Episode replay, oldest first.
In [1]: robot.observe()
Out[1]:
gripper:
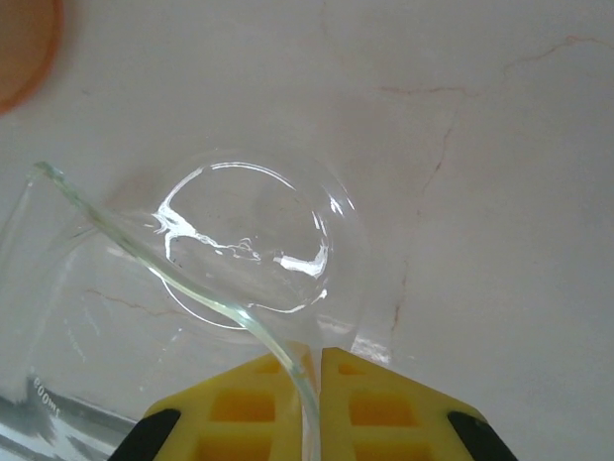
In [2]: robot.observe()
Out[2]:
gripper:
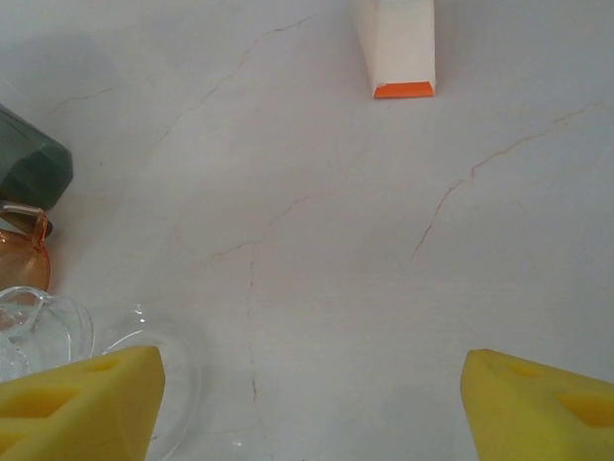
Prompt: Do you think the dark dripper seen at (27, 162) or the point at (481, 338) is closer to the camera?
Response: point at (481, 338)

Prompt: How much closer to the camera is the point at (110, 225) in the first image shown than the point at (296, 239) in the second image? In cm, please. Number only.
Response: 11.3

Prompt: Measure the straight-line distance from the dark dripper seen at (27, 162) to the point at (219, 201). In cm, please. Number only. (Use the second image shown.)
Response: 17.9

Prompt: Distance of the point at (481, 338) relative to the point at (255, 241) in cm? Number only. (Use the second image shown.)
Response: 17.9

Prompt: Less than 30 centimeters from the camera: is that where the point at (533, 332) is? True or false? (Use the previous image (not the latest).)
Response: True.

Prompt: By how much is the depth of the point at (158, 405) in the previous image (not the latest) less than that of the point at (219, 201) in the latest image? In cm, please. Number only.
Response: 27.3

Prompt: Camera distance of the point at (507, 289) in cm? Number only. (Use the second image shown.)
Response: 26.0

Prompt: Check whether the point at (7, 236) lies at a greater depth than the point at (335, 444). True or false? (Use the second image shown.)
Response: True.

